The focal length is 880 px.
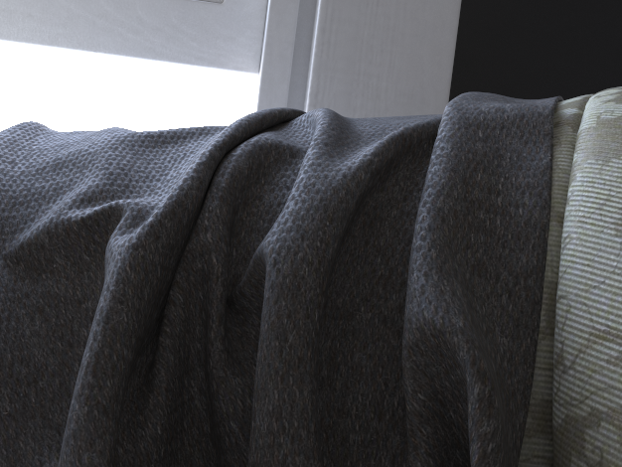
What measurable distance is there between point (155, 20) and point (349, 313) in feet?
2.54

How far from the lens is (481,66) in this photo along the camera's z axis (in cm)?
126

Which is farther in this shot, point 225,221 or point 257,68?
point 257,68

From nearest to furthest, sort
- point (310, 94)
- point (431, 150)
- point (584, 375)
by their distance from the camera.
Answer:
point (584, 375)
point (431, 150)
point (310, 94)

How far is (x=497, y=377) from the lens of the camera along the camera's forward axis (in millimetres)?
438

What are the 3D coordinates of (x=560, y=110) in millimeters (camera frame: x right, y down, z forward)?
(159, -78, 566)

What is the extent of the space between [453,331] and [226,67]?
31.8 inches

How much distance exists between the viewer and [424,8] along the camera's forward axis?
3.63ft

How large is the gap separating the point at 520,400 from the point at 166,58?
2.74 ft

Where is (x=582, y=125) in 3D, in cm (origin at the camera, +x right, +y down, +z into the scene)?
(16, -6, 52)

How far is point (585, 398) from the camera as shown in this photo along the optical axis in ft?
1.39

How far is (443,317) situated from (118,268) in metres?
0.18

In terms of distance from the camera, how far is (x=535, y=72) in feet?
4.17

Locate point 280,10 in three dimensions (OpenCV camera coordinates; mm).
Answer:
(-39, -285, 1119)

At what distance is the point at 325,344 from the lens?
485 mm

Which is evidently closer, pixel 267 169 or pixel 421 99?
pixel 267 169

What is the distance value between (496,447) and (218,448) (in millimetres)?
159

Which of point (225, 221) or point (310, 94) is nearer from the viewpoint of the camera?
point (225, 221)

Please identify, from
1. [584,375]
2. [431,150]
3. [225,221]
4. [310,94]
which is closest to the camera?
[584,375]

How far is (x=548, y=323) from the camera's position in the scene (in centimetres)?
47

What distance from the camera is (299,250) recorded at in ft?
1.56

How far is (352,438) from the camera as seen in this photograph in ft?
1.53

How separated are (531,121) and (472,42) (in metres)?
0.75
